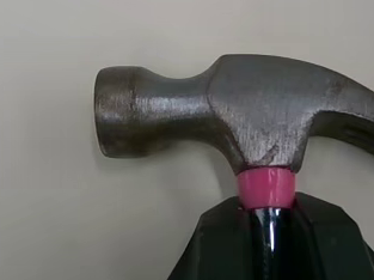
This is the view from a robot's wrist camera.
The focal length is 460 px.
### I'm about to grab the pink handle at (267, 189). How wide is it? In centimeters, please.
1.1 cm

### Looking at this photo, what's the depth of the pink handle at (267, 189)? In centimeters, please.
9.1 cm

